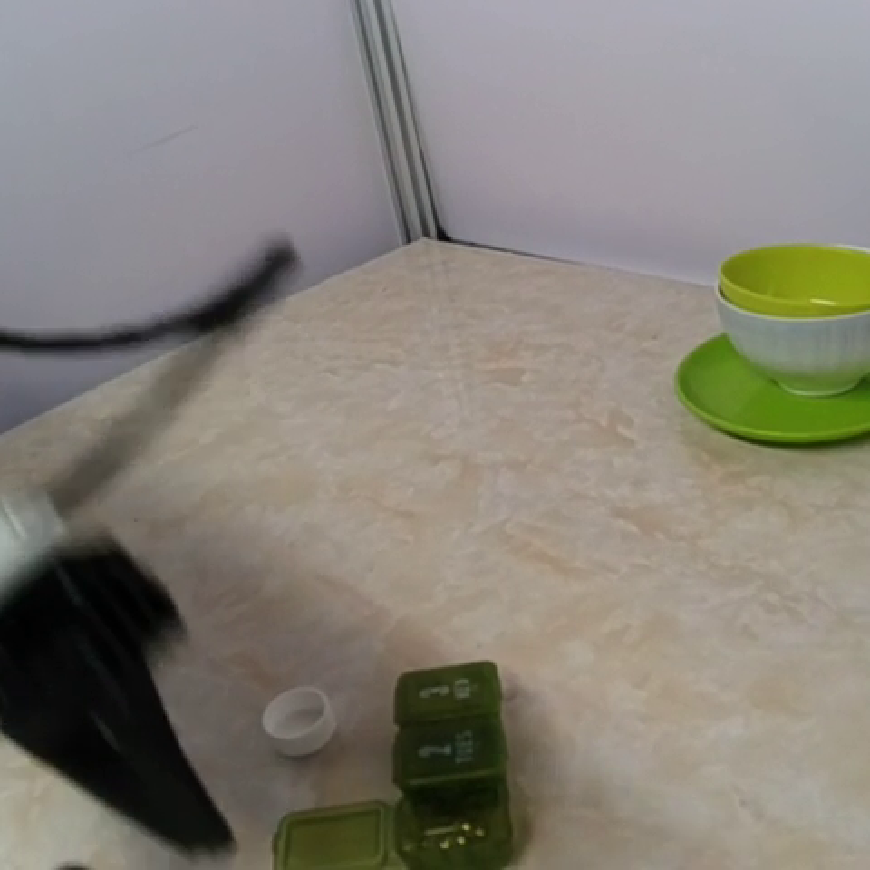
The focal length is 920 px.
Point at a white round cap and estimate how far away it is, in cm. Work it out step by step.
Position in the image: (298, 720)
Edge pixels: (269, 737), (331, 706)
Apparent size = sqrt((331 - 269)^2 + (737 - 706)^2) = 69 px
Real size: about 2.9 cm
Depth = focal length * real size / apparent size = 920 * 2.9 / 69 = 38.7 cm
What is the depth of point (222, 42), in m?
0.821
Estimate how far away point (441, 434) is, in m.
0.587
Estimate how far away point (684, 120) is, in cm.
71.3
